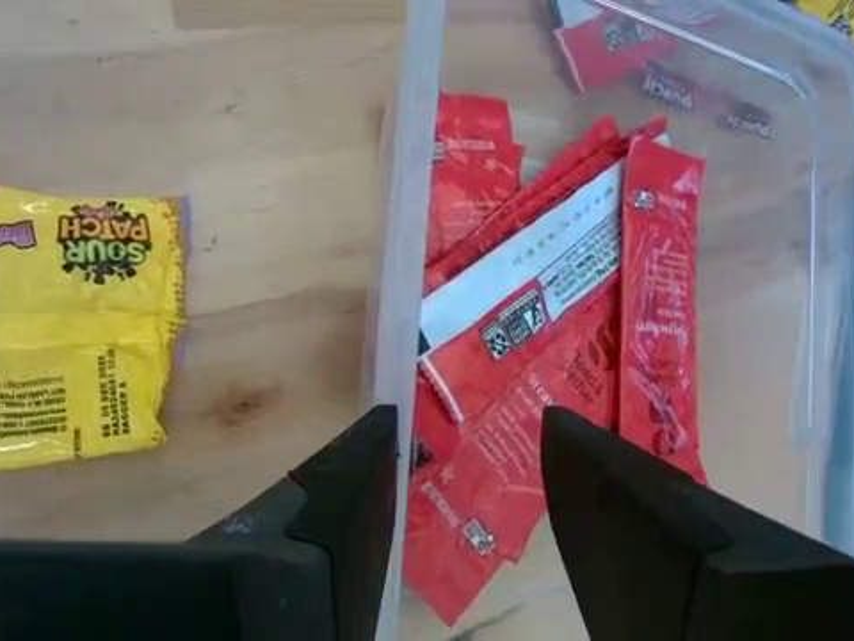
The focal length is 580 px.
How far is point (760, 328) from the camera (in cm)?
28.6
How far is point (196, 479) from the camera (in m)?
0.18
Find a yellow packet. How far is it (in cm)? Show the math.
Position in the image: (20, 330)
Edges: (8, 468), (30, 193)
Size in pixels = √((30 - 8)² + (468 - 193)²) = 276 px
Physical size ≈ 7.5 cm
Distance = focal length · physical size / size in pixels = 580 · 7.5 / 276 = 15.8 cm
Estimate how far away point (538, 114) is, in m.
0.24
